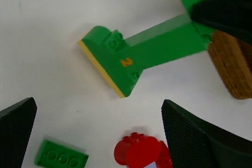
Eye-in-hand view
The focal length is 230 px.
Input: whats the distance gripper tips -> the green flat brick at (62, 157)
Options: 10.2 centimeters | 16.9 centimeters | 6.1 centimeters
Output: 16.9 centimeters
